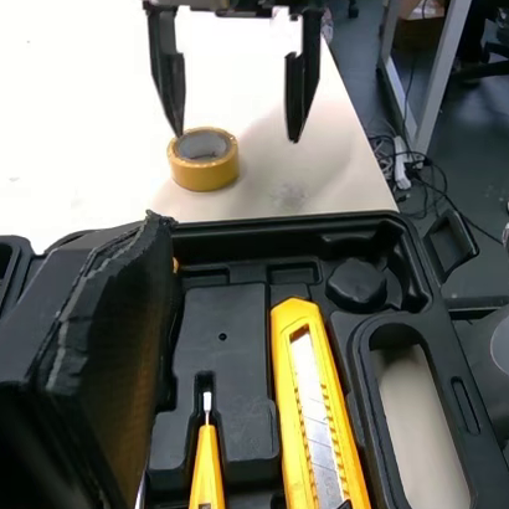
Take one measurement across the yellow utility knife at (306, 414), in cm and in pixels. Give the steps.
Real size ≈ 2.9 cm
Edges: (280, 420), (344, 406)
Size in pixels = √((344 − 280)² + (420 − 406)²) = 66 px
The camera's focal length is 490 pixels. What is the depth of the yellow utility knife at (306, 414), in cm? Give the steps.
Distance from the camera = focal length × real size ÷ size in pixels = 490 × 2.9 ÷ 66 = 21.5 cm
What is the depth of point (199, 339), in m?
0.24
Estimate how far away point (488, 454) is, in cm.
19.6
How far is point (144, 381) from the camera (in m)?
0.08
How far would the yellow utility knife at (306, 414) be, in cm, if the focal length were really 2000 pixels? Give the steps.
Distance from the camera = focal length × real size ÷ size in pixels = 2000 × 2.9 ÷ 66 = 87.9 cm
